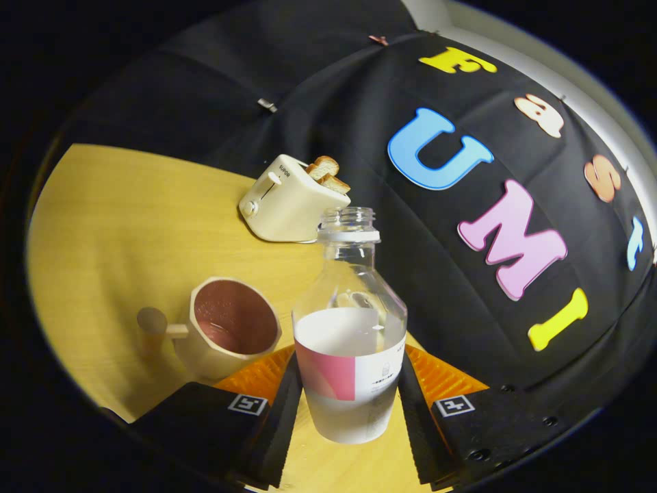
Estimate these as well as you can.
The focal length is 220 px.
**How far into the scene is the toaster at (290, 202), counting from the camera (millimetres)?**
417

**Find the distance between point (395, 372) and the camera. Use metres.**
0.097

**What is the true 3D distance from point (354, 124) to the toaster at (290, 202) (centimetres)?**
60.1

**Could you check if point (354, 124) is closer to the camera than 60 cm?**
nope

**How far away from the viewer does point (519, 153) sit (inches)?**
19.6

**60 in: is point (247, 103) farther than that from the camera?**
nope

